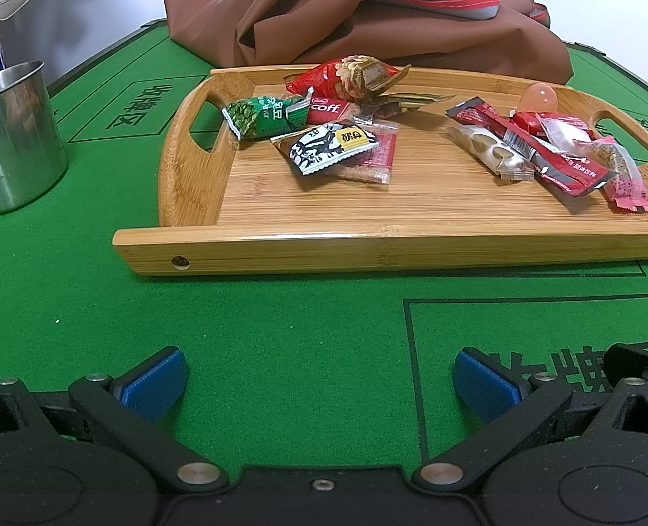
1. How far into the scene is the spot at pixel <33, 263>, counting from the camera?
around 19.9 cm
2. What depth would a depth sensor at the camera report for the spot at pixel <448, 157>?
around 26.1 cm
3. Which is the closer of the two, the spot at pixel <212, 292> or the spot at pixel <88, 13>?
the spot at pixel <212, 292>
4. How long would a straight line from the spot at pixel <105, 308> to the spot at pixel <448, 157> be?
around 22.5 cm
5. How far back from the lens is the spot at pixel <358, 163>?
around 23.6 cm
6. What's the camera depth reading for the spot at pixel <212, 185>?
around 22.3 cm
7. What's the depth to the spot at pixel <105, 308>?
around 17.8 cm
